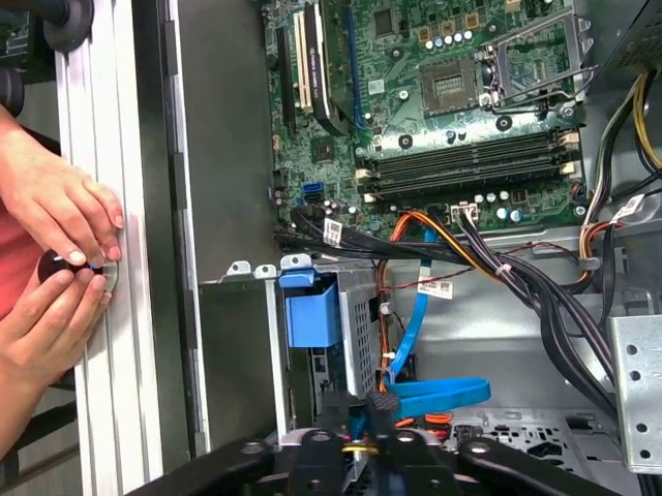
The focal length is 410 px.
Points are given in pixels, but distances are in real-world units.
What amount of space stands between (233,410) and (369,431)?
0.529 ft

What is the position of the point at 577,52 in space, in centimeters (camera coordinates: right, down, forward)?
(16.9, -13.6, 27.5)

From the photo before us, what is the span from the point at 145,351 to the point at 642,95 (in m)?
0.493

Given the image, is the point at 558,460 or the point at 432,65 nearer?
the point at 558,460

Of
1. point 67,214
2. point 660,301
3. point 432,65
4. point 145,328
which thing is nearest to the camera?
point 660,301

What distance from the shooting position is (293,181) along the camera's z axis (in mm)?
369

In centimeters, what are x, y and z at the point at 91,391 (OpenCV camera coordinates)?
(-27.6, 16.1, 47.3)

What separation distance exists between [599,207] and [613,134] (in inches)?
2.00

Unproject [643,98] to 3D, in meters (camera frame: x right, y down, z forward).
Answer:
(0.206, -0.101, 0.265)

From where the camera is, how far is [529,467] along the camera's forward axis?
0.099m

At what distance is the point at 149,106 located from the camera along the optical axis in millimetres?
227

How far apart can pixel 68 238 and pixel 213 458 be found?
0.401m

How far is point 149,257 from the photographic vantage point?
0.225m

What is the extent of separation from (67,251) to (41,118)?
4.912 ft

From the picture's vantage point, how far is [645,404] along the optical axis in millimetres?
157

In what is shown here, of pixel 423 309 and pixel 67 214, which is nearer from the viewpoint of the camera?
pixel 423 309

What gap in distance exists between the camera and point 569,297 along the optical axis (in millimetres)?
237

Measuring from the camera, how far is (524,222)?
30.5cm

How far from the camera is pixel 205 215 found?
0.794 ft

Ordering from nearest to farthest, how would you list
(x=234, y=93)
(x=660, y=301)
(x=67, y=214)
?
(x=660, y=301) → (x=234, y=93) → (x=67, y=214)

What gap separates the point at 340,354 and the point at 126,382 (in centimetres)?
34.4

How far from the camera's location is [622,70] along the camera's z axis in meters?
0.265

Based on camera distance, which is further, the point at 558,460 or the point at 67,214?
the point at 67,214
